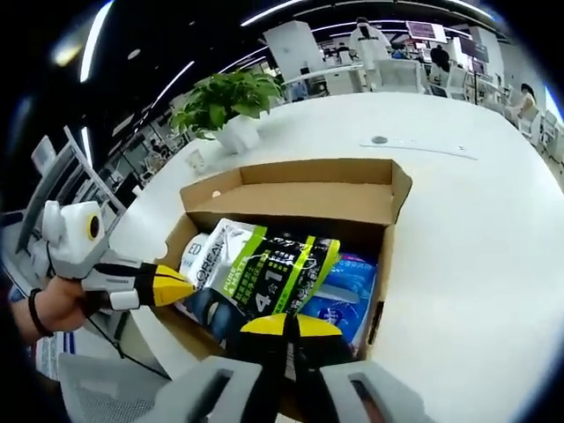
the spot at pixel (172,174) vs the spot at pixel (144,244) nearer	the spot at pixel (144,244)
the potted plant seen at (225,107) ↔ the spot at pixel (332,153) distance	34.9 cm
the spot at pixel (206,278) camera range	17.9 cm
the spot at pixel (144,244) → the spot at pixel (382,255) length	65.6 cm
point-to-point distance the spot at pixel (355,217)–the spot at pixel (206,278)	16.0 cm
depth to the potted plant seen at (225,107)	44.0 cm
